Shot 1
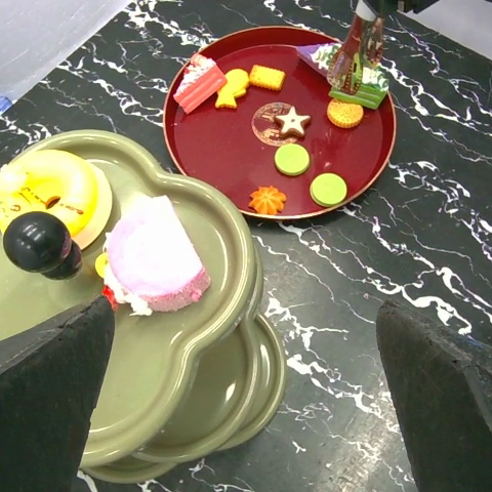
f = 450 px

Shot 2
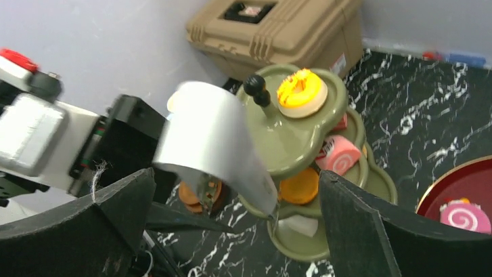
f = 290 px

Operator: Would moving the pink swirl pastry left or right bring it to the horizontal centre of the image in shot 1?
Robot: Right.
